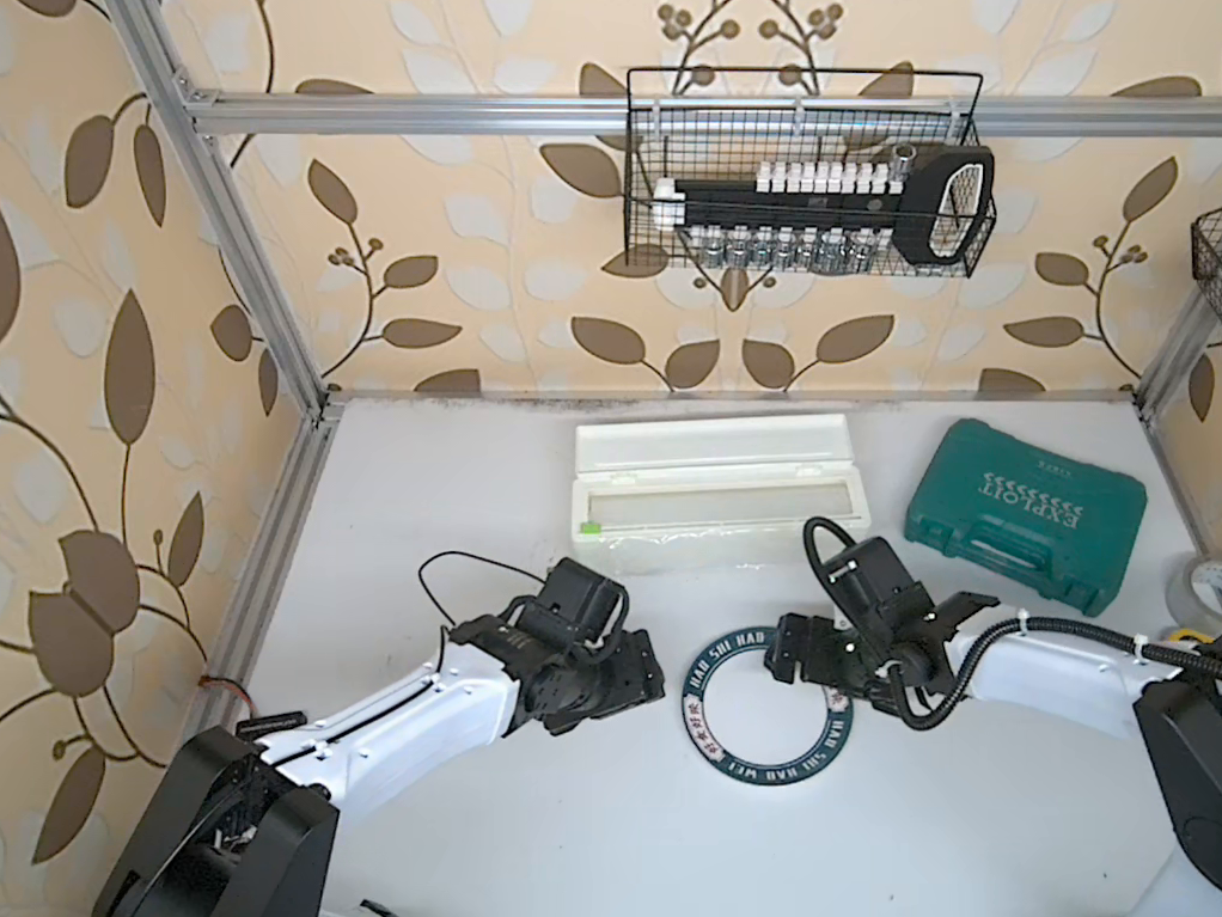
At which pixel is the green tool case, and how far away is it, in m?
(1057, 525), 1.030 m
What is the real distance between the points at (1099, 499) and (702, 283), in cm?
55.1
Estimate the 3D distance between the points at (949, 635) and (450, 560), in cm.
44.2
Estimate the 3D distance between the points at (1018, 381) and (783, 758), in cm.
66.9
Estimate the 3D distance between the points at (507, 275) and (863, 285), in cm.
45.3
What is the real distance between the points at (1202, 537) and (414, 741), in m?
1.039
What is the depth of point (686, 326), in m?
1.171
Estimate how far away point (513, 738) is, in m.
0.637
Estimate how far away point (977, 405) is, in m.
1.234
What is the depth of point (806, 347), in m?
1.207
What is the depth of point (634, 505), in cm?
102.9
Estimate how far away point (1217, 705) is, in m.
0.527
